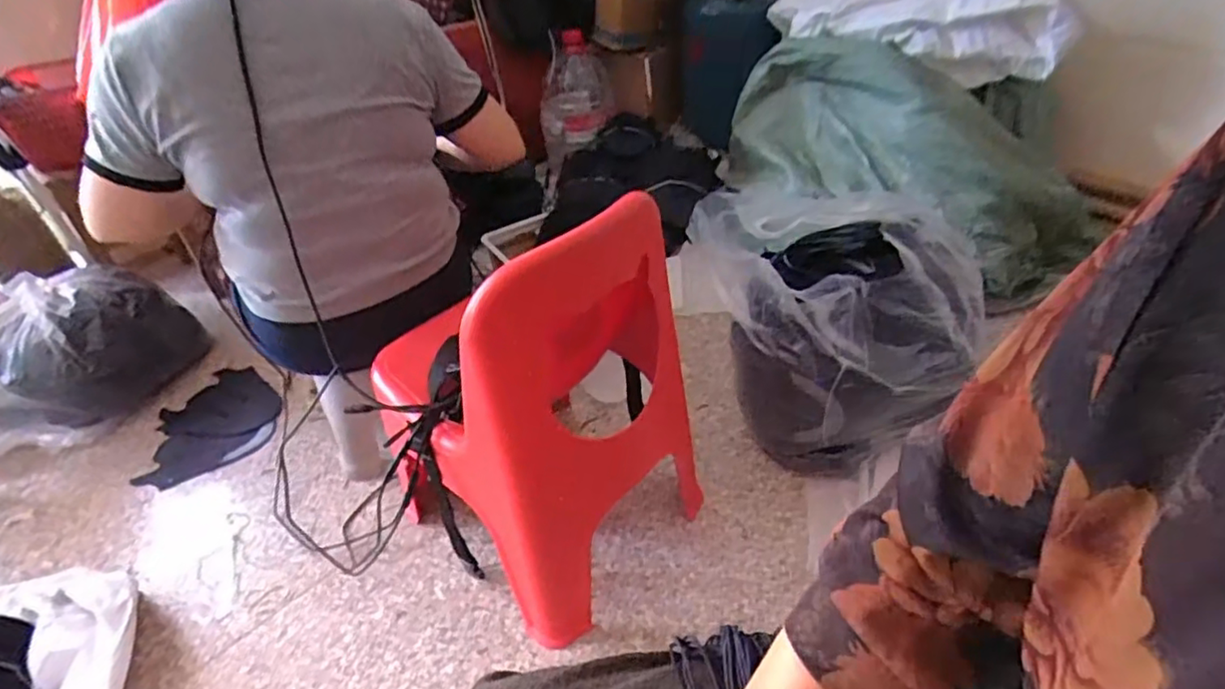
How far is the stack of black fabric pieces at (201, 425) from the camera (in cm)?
137.4
